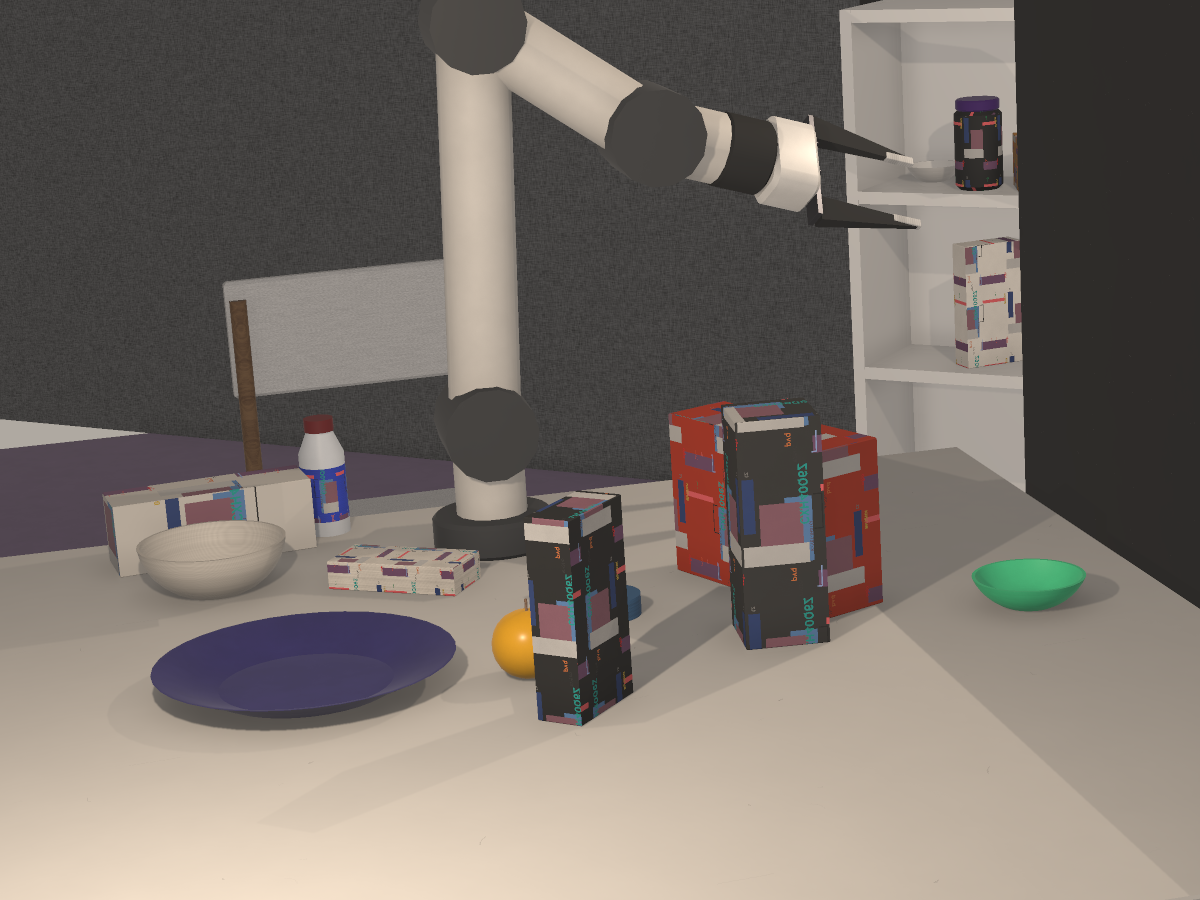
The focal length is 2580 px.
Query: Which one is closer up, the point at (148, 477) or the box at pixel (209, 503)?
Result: box at pixel (209, 503)
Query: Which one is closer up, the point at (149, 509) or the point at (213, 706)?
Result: point at (213, 706)
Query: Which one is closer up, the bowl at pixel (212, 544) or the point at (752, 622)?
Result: point at (752, 622)
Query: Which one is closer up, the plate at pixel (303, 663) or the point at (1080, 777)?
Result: point at (1080, 777)
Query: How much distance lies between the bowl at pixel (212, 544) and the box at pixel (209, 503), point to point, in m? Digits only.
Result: 0.05
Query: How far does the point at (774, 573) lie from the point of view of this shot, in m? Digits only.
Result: 2.17
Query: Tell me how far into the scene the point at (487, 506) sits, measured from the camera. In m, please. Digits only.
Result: 2.50
